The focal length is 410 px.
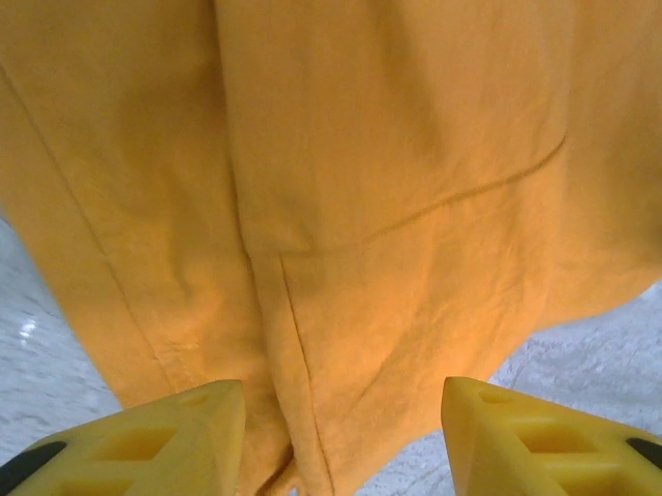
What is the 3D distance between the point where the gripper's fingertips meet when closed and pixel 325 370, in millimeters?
28

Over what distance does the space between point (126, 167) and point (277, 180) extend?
0.039 metres

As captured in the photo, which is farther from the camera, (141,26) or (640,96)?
(640,96)

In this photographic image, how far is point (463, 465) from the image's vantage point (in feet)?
0.258

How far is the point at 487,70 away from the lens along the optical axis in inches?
4.63

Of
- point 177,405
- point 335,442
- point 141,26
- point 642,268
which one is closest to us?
point 177,405

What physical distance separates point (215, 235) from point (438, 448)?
14.7 centimetres

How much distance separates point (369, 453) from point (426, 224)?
78 mm

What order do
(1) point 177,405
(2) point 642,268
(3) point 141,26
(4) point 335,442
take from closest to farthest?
(1) point 177,405 < (3) point 141,26 < (4) point 335,442 < (2) point 642,268

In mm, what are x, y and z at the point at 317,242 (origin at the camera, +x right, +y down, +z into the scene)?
(-5, -2, 115)

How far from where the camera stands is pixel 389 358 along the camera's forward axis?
0.426 feet

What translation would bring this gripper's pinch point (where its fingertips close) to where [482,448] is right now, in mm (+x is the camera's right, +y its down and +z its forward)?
(24, -1, -24)

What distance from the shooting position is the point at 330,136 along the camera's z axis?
0.365ft

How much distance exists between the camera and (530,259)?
137 millimetres

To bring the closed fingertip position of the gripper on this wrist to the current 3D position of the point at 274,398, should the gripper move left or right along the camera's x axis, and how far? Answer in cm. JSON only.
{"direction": "left", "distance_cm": 2.1}

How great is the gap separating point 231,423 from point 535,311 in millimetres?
112

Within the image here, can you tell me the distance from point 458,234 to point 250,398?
0.086m

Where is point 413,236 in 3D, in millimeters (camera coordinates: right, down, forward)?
(24, -4, 129)

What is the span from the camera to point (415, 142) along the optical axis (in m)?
0.120

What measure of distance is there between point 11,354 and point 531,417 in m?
0.132

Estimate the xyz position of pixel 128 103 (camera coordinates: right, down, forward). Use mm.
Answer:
(-52, -36, 101)

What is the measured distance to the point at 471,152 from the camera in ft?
0.406

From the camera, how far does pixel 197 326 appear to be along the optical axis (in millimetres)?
119

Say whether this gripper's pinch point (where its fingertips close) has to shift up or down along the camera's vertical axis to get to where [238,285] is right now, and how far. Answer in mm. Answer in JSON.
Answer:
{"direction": "up", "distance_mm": 24}

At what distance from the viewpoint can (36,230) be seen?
0.347ft

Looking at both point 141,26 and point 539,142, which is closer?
point 141,26

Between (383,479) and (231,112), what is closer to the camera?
(231,112)
